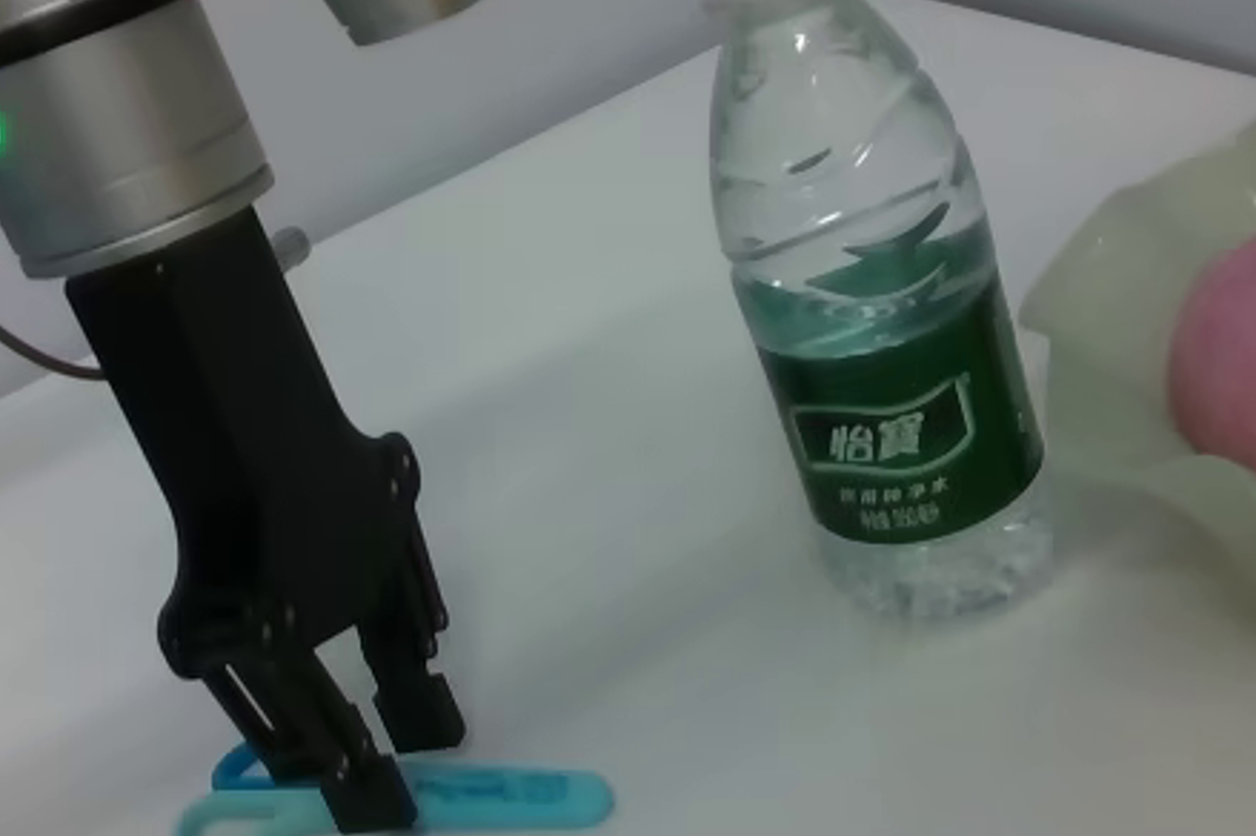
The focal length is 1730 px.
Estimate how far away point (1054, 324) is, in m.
0.43
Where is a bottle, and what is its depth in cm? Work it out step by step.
Position in the image: (882, 339)
Opposite edges: (730, 278), (986, 208)
Size in pixels = √((986 − 730)² + (278 − 208)²) = 265 px
True size ≈ 5.8 cm
Distance from the camera = focal length × true size ÷ size in pixels = 1730 × 5.8 ÷ 265 = 37.9 cm
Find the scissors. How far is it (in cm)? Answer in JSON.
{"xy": [513, 794], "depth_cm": 41.9}
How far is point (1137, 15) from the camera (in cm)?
68.0
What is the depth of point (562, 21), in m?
0.84
